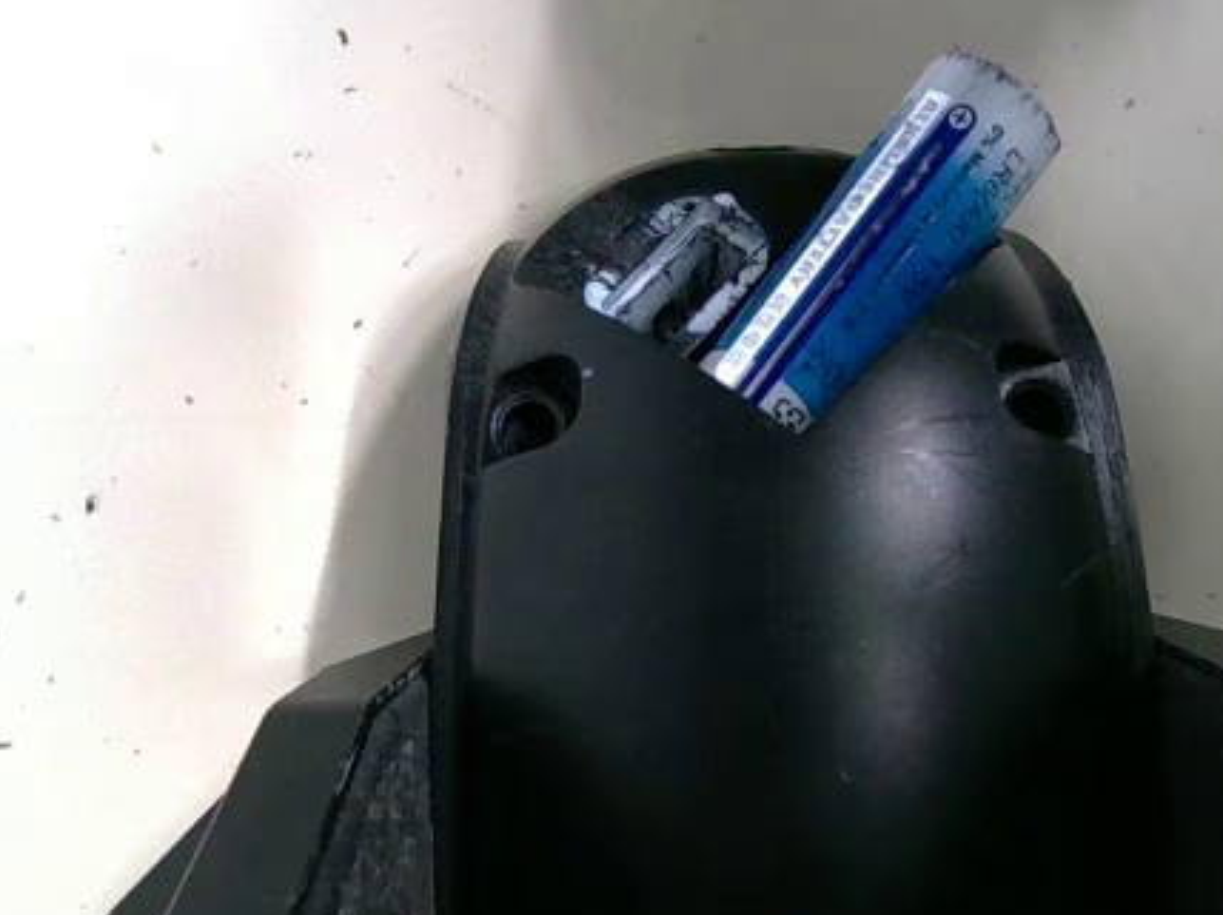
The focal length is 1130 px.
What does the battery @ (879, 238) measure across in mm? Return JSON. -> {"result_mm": 12}
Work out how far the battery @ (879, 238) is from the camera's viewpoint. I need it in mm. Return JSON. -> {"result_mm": 93}
